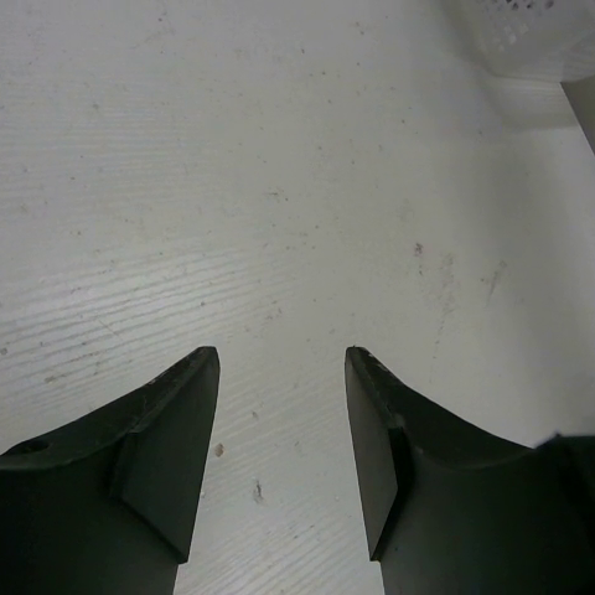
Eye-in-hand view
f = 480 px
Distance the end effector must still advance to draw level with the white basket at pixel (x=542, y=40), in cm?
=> It's 37.0 centimetres.
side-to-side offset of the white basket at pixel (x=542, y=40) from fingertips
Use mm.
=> Estimate: 226 millimetres to the right.
